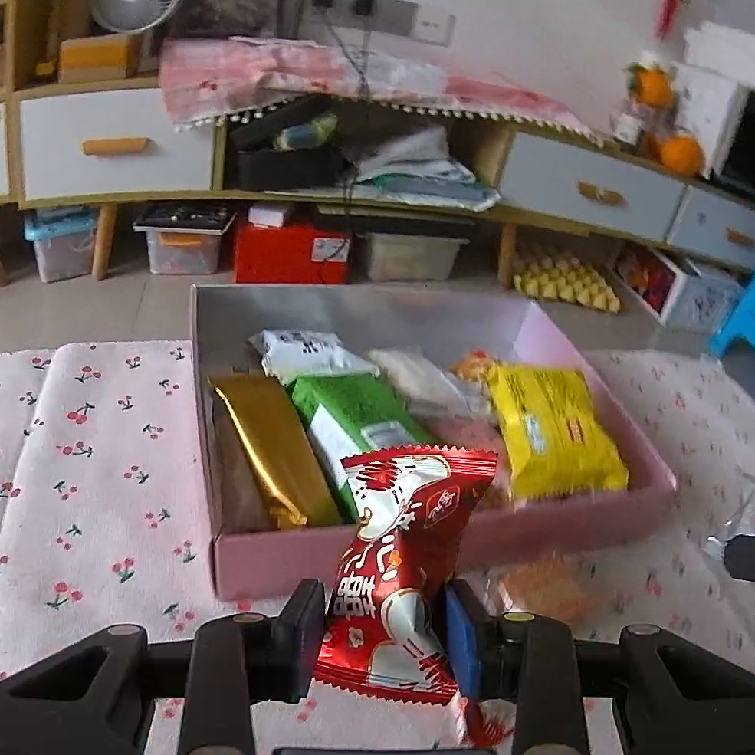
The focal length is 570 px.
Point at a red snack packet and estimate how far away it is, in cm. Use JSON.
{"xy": [415, 494], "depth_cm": 15.3}
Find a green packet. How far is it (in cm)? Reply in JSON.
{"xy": [350, 415], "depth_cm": 26.9}
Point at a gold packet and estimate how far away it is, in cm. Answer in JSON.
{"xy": [287, 470], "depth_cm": 25.3}
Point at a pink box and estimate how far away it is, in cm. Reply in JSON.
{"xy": [448, 325], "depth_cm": 40.6}
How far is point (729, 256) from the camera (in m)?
1.237
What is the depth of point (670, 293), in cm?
129.0
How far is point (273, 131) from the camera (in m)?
0.851
